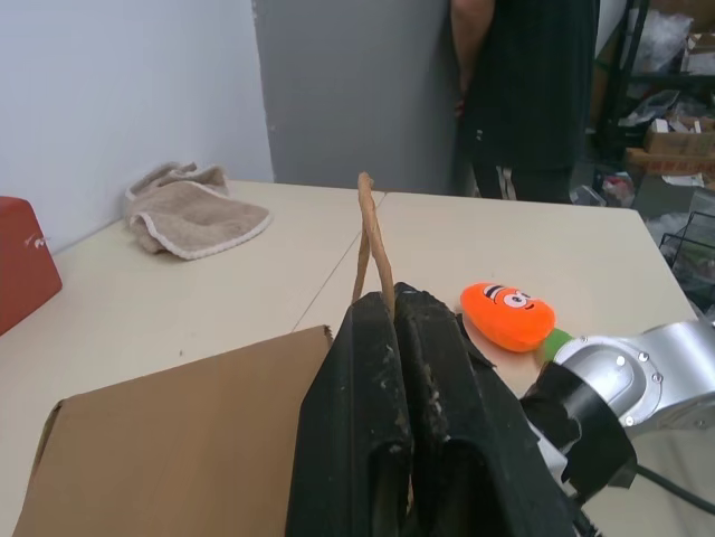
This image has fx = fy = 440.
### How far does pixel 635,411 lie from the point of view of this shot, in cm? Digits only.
22.6

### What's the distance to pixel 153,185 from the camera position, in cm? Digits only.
69.6

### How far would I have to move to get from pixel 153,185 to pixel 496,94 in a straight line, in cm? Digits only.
68.6

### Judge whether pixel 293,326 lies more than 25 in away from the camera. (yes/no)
no

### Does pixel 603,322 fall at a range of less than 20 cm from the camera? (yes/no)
no

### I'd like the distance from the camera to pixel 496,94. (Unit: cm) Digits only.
90.3

